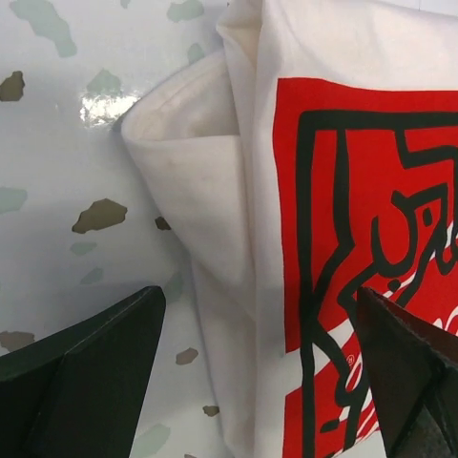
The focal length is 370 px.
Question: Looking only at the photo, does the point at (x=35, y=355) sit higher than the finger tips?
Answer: no

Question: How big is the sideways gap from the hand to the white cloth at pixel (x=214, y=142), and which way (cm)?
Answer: 1.4 left

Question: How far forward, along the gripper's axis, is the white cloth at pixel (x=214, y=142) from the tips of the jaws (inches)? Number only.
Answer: 1.0

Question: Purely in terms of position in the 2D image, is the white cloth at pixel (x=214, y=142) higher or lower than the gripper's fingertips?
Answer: higher

